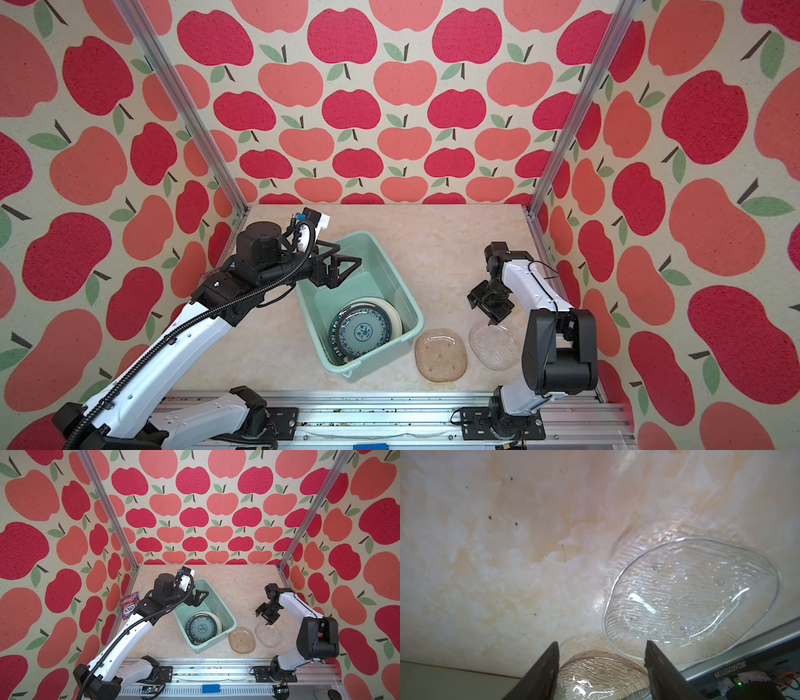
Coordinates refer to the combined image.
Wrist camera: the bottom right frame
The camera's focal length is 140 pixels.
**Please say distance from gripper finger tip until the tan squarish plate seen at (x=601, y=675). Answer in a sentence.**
The separation between the fingertips and the tan squarish plate seen at (x=601, y=675) measures 6.7 inches.

